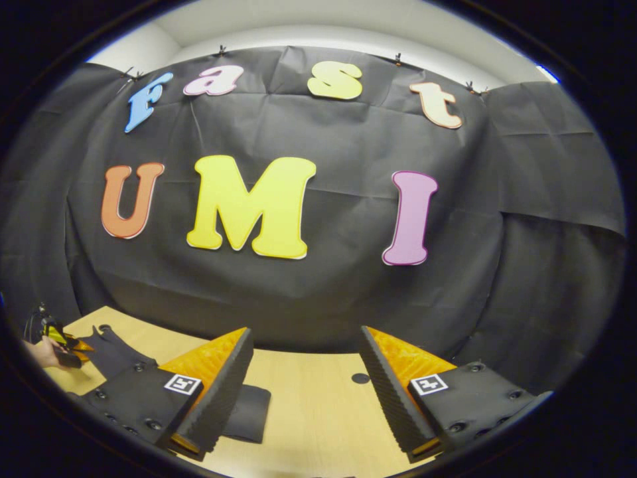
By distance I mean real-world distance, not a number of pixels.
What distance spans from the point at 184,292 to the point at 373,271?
0.732 meters

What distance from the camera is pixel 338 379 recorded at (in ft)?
2.142

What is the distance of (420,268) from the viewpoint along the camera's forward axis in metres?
0.775

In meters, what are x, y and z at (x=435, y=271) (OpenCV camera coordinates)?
(0.488, 0.150, 0.786)

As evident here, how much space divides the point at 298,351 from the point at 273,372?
0.155 metres

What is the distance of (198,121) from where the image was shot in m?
0.674

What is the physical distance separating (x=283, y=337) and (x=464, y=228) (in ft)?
3.046

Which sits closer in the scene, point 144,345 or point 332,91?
point 144,345

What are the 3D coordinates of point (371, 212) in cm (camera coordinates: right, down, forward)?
(18.6, -10.6, 72.4)

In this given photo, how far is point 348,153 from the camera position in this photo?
72.9 centimetres

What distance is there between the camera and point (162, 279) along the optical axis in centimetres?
68.0

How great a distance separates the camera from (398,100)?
746 mm

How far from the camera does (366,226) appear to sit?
0.725 metres

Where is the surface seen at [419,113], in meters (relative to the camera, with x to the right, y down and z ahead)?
(0.474, -0.654, 0.745)

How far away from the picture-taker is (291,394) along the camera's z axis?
0.550 m

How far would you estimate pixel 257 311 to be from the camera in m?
0.730

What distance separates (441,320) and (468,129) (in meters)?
1.065

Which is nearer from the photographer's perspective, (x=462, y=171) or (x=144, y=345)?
(x=144, y=345)

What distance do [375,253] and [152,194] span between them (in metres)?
0.936

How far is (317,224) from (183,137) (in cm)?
71.2
